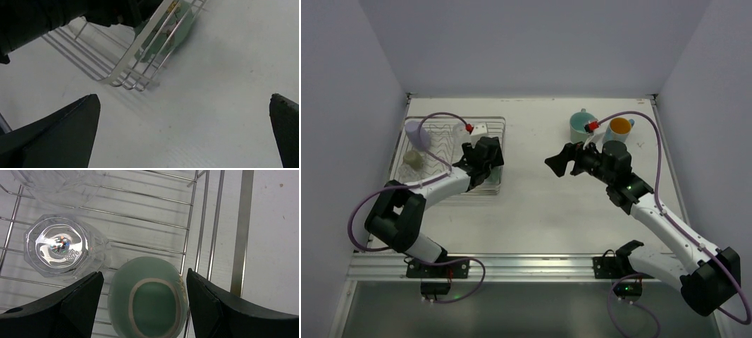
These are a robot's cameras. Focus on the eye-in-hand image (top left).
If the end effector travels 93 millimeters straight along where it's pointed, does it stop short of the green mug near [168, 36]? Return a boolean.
true
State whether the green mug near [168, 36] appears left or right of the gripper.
Looks like left.
